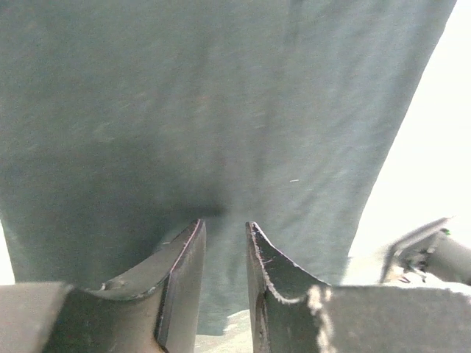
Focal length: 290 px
Measured along the approach axis, the fingertips are short of the black cloth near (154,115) by 23 millimeters.
The left/right displacement of the black cloth relative to the tool tip is 29 millimeters to the left.
